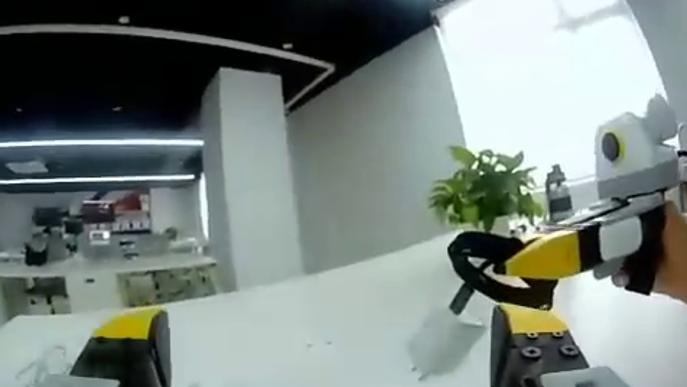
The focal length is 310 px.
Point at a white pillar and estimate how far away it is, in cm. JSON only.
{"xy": [240, 176], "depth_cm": 275.4}
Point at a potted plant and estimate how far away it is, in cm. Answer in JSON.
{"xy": [481, 195], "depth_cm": 80.2}
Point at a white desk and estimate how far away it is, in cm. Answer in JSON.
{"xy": [324, 342], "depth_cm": 45.9}
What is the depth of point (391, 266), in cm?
107.5
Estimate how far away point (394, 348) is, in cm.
39.3
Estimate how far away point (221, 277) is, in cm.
271.1
